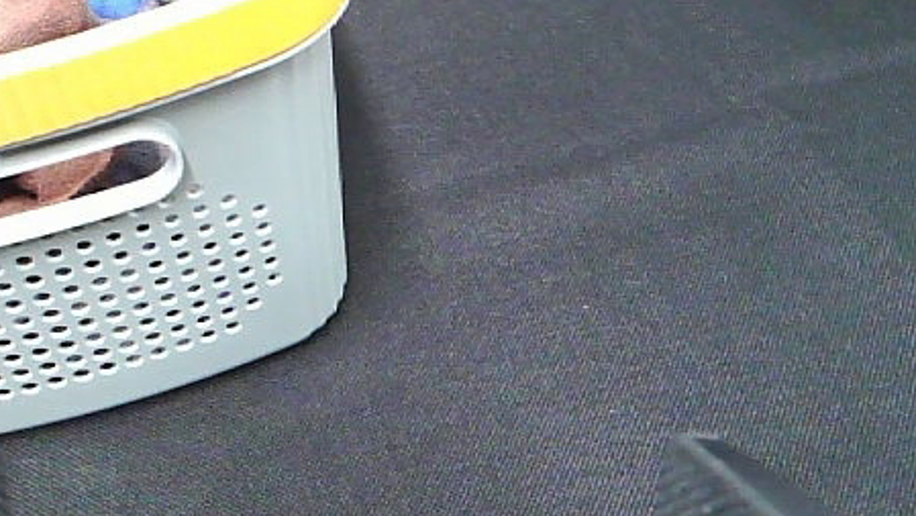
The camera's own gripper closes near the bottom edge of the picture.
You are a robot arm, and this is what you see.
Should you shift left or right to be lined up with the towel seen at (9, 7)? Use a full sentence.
The lateral correction needed for the towel seen at (9, 7) is to the left.
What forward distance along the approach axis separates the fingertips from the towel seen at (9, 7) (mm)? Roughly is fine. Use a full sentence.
The forward distance from the fingertips along the approach axis to the towel seen at (9, 7) is 296 millimetres.
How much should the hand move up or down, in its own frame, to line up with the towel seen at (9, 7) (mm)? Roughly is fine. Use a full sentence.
In the gripper's frame, the towel seen at (9, 7) sits relative to its pointing line, up or down, at 21 millimetres up.
